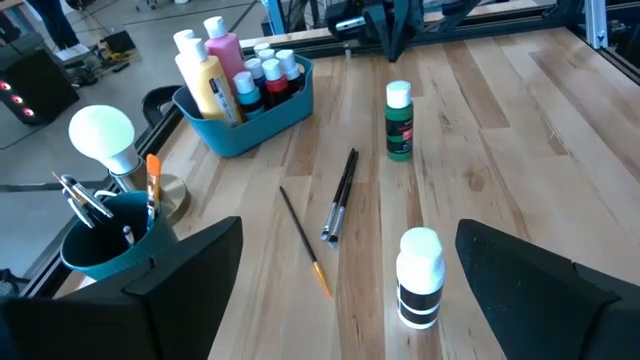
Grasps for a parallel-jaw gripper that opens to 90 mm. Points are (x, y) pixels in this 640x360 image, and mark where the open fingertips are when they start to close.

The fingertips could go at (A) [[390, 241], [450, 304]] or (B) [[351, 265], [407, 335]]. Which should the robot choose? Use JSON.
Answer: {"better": "A", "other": "misses"}

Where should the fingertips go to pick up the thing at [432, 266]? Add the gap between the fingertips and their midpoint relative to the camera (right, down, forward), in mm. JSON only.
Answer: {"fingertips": [[382, 265], [460, 275]], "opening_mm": 53, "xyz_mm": [70, 63, 229]}

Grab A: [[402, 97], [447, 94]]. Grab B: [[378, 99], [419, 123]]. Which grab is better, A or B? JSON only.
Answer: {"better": "B", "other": "slips"}

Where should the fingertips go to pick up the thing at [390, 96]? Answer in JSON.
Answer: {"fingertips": [[376, 111], [422, 109]]}

